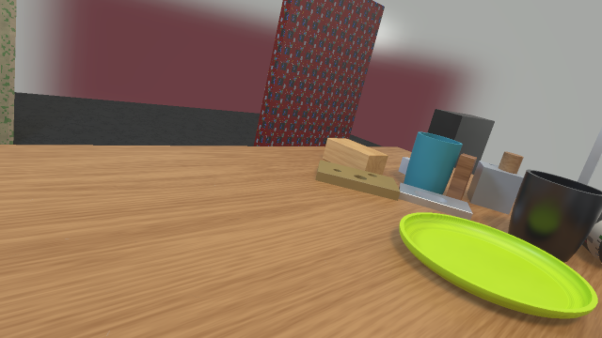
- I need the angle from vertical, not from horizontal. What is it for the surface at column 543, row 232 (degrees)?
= 7
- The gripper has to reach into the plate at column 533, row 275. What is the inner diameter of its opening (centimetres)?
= 17.8
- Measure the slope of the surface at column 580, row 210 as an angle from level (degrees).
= 89
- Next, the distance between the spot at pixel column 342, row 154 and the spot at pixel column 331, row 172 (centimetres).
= 10.4
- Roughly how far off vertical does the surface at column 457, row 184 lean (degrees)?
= 0
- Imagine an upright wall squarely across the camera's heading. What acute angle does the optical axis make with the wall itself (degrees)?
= 75
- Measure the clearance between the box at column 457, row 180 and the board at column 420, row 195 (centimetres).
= 1.1
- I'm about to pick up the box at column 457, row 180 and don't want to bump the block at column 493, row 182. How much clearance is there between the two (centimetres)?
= 2.3
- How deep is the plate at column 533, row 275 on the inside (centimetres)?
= 1.5
